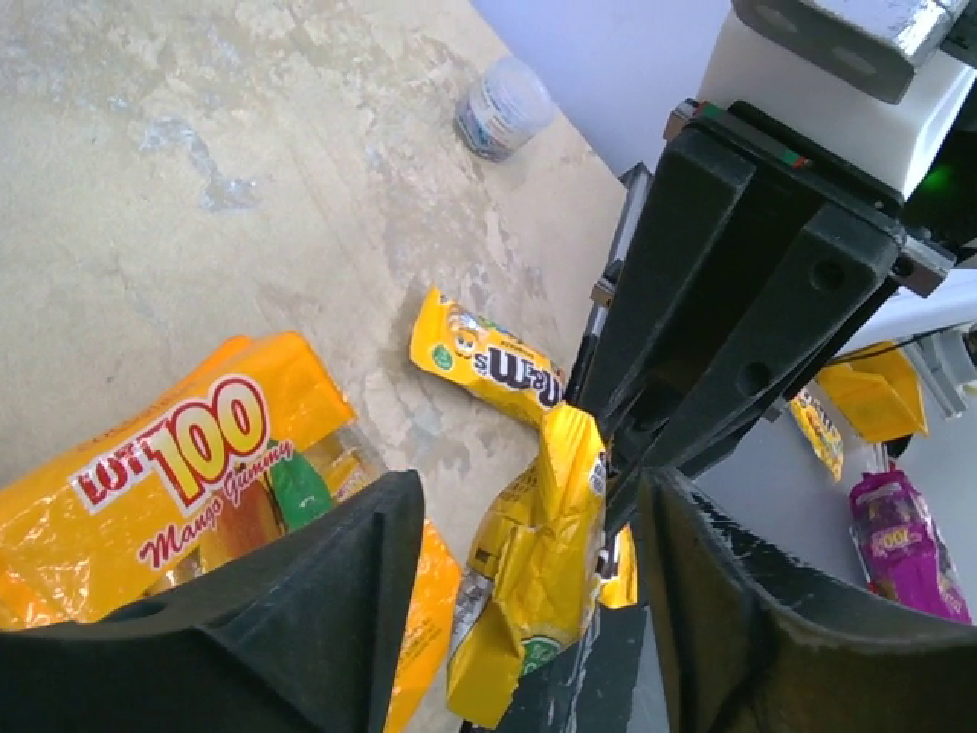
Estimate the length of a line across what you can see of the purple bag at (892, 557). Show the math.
Actual size ≈ 8.1 cm
Edges: (866, 567), (941, 540)
Apparent size = √((941 − 866)² + (567 − 540)²) = 80 px
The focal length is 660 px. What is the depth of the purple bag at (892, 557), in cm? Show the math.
Depth = focal length × actual size / apparent size = 660 × 8.1 / 80 = 66.8 cm
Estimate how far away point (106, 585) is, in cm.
19.0
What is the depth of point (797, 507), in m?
0.69
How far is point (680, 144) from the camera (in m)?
0.16
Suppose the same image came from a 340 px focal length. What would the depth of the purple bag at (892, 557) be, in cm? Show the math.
Depth = focal length × actual size / apparent size = 340 × 8.1 / 80 = 34.4 cm
